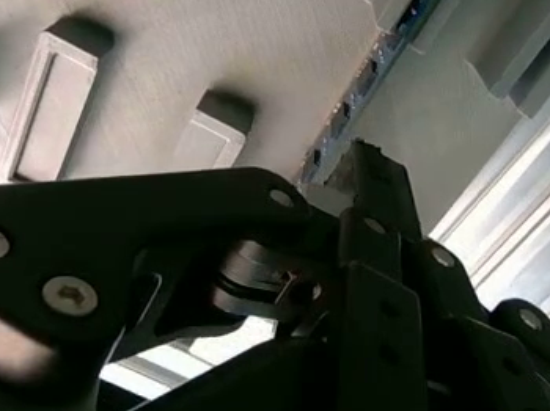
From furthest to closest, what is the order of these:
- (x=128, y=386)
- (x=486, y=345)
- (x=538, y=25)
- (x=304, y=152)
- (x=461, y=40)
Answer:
1. (x=128, y=386)
2. (x=304, y=152)
3. (x=461, y=40)
4. (x=538, y=25)
5. (x=486, y=345)

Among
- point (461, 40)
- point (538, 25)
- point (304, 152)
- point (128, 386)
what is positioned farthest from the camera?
point (128, 386)

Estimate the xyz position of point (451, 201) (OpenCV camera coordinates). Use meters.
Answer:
(0.060, -0.001, 0.209)

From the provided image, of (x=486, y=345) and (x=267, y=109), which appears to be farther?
(x=267, y=109)

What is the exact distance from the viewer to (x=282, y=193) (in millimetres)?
120

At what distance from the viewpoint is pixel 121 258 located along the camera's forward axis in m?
0.09

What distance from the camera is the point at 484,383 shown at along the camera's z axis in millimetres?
88

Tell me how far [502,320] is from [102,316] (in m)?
0.07

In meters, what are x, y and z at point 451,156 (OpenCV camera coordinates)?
(0.058, -0.016, 0.200)

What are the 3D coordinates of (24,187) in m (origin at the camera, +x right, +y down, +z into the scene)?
(-0.037, -0.003, 0.095)

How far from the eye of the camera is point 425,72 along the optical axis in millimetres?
188

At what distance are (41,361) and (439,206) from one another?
161 millimetres

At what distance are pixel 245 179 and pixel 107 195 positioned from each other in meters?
0.03

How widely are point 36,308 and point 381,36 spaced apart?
134 mm

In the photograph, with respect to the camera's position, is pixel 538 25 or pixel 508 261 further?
pixel 508 261

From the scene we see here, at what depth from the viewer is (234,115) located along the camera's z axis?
19.6cm

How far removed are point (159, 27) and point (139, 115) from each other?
0.098ft

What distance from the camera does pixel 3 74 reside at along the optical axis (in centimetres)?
20.2

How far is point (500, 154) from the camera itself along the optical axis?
203 mm

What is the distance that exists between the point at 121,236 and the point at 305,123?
116 millimetres

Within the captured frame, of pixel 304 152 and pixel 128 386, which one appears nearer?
pixel 304 152

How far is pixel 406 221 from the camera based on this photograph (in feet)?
0.43

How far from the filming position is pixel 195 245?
0.10m
